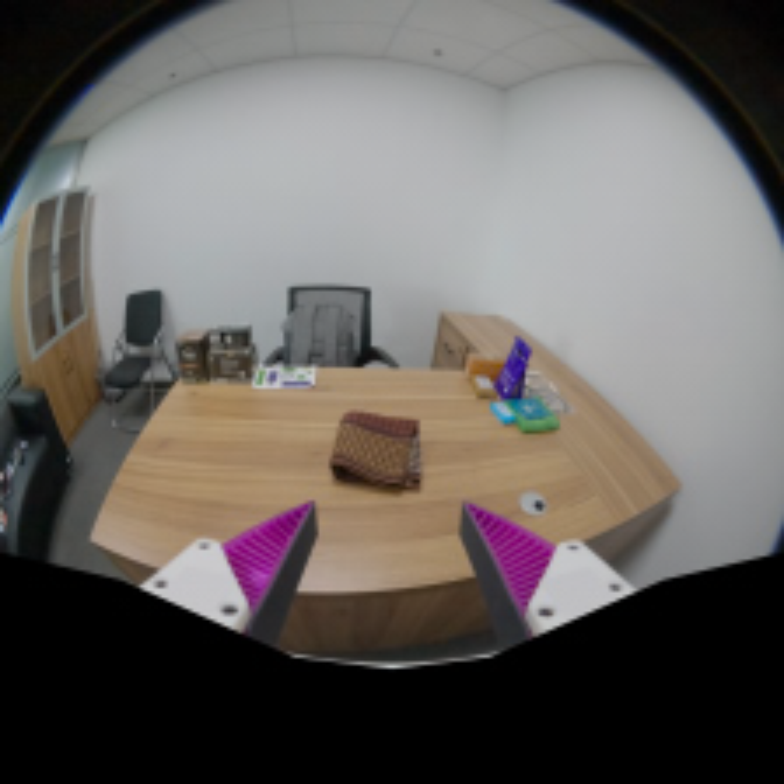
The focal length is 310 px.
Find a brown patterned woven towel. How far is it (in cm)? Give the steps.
Pixel: (369, 446)
Edge pixels: (334, 449), (418, 449)
Size in the image = 418 - 334 = 84 px
True size ≈ 17.9 cm
Distance from the camera = focal length · true size / size in the image = 310 · 17.9 / 84 = 66.1 cm
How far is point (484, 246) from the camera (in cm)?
192.8
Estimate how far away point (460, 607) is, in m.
0.536
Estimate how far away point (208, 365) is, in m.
0.814
